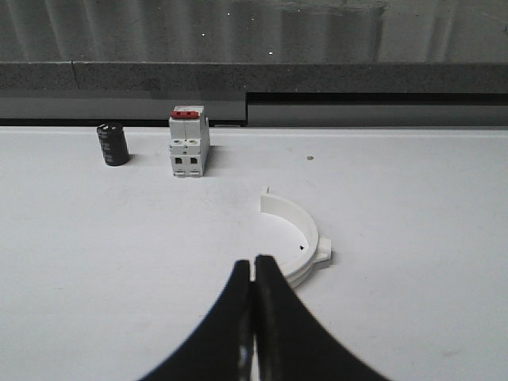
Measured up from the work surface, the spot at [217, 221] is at 0mm.
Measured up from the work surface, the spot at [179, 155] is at 32mm.
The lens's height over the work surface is 248mm.
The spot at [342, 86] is 69mm above the work surface.
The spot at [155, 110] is 23mm above the work surface.
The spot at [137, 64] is 96mm above the work surface.
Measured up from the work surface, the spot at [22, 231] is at 0mm.
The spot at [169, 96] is 46mm above the work surface.
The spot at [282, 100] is 37mm above the work surface.
